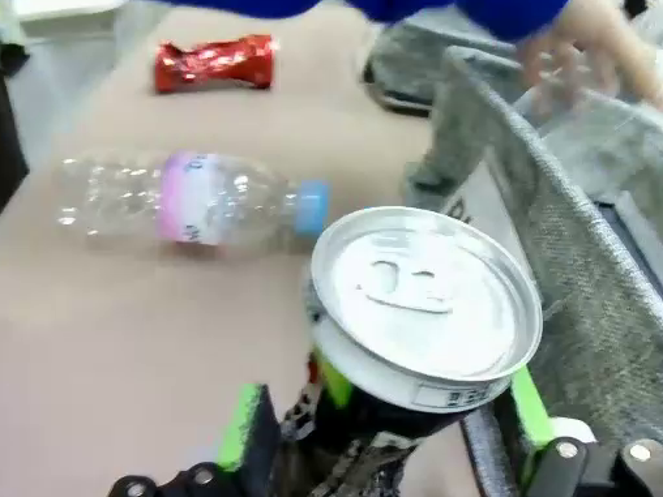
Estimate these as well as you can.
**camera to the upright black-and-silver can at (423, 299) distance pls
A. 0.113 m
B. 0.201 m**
A.

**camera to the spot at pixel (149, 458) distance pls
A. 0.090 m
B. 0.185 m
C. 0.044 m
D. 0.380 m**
B.

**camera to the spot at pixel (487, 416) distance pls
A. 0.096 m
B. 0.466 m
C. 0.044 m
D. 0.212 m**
D.

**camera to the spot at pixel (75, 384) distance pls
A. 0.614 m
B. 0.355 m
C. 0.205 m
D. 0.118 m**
C.

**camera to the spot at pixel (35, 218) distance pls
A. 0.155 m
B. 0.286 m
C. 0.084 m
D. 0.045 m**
B.

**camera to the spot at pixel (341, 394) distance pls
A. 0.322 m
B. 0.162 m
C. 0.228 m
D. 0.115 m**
D.

